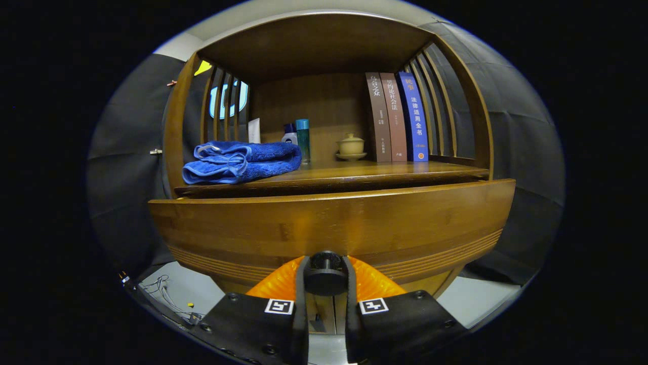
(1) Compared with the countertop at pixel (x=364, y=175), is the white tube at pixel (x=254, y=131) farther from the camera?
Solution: Yes.
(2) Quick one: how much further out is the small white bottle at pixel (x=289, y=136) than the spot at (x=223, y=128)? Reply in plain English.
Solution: Relative to the camera, the small white bottle at pixel (x=289, y=136) is deeper than the spot at (x=223, y=128) by 0.107 meters.
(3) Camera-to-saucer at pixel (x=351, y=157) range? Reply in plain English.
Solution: From the viewpoint of this photo, the saucer at pixel (x=351, y=157) is 0.427 meters away.
